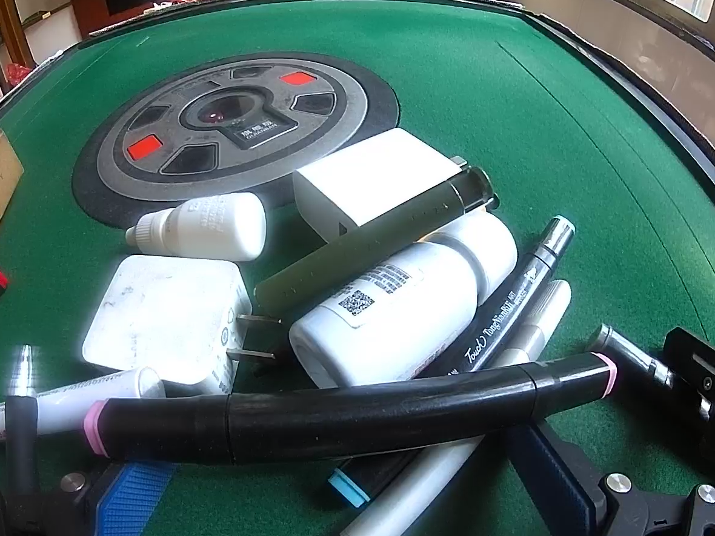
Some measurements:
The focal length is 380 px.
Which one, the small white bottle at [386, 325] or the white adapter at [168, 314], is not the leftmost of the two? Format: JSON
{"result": "the small white bottle"}
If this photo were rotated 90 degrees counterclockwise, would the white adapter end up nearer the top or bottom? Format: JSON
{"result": "bottom"}
